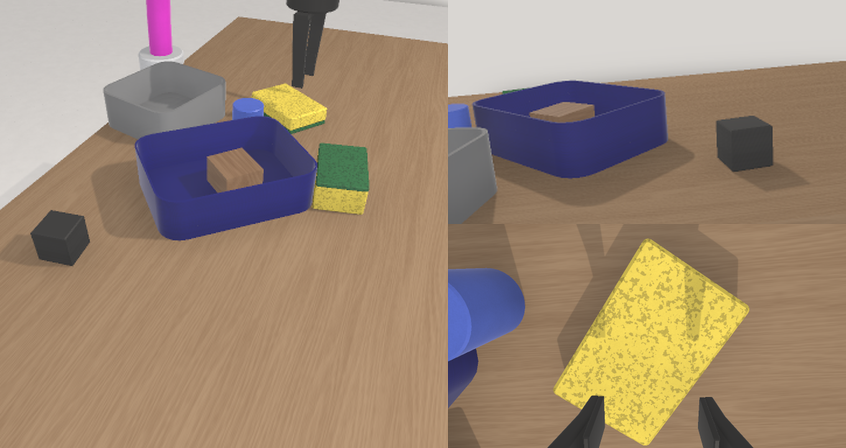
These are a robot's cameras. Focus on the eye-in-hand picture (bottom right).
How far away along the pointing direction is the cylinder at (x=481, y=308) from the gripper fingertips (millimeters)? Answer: ~15 mm
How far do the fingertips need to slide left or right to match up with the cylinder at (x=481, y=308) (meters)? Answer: 0.086 m left
